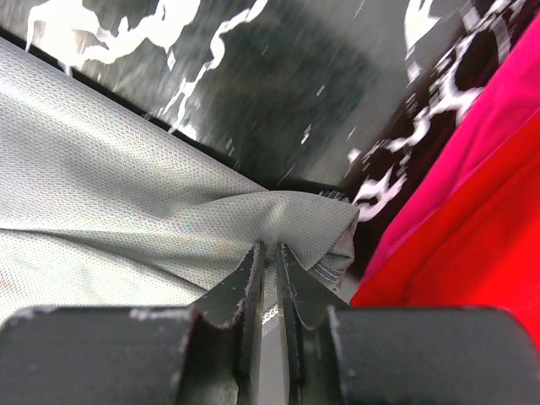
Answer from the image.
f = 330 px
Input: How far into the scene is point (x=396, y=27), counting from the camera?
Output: 119 mm
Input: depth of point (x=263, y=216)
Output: 144 mm
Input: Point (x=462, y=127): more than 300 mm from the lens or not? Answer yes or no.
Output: no
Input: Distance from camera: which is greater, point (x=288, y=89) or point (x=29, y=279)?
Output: point (x=29, y=279)
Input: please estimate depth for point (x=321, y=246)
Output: 150 mm
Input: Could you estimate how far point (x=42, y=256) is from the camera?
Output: 143 mm
